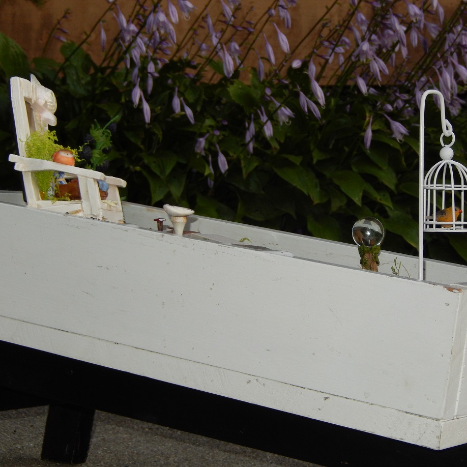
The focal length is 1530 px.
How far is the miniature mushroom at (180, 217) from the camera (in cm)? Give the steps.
Endpoints: (178, 206), (178, 234)
Actual size: about 2.2 cm
Size in pixels = 234 - 206 = 28 px
Distance from the camera = focal length * actual size / size in pixels = 1530 * 2.2 / 28 = 120.2 cm
